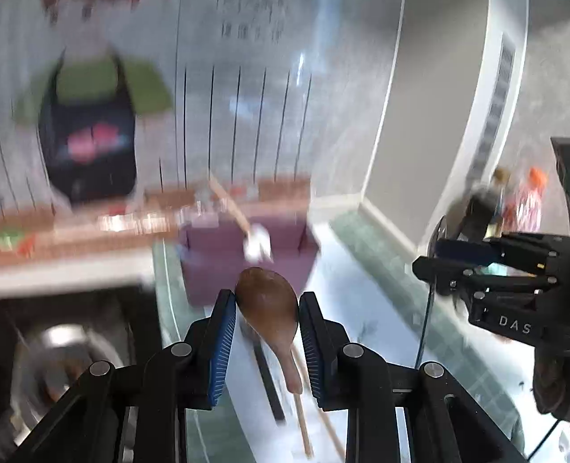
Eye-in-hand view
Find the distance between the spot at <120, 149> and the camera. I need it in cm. 35 cm
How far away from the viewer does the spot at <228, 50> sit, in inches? 13 in
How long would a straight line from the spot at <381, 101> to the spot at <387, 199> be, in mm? 205 mm
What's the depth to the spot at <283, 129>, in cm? 44 cm
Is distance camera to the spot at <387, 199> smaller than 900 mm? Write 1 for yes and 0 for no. 1
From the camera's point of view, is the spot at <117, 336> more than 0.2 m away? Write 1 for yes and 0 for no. 1
